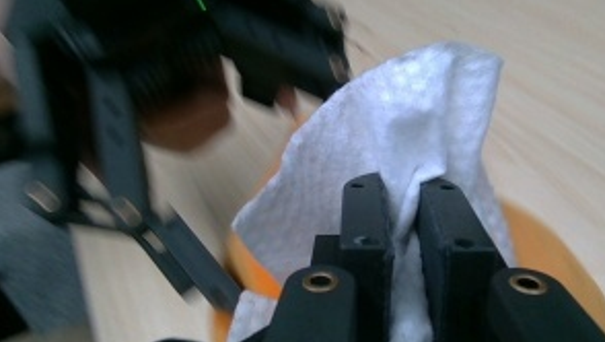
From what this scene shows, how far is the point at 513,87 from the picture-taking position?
32.1cm

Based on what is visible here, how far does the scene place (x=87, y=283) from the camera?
0.279 metres

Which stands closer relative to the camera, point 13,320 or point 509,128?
point 509,128

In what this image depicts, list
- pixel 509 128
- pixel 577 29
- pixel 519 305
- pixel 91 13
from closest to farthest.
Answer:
pixel 519 305 → pixel 91 13 → pixel 509 128 → pixel 577 29

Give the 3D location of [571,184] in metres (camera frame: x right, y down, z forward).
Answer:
(0.160, 0.008, 0.249)

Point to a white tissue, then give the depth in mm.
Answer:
[402, 124], 100 mm

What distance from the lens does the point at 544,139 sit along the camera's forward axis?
278mm

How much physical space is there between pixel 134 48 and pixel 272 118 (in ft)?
0.664

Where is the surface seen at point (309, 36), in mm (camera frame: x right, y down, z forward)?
(3, -52, 174)

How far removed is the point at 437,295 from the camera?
0.245 feet

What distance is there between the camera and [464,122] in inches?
4.35

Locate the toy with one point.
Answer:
[560,270]

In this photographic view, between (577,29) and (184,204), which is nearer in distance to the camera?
(184,204)

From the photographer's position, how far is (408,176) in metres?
0.103

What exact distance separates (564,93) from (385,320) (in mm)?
300

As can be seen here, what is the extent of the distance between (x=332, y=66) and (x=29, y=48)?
0.097 metres

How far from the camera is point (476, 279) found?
2.75 inches

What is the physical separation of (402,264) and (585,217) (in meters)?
0.197

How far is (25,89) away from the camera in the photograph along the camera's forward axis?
0.478 ft
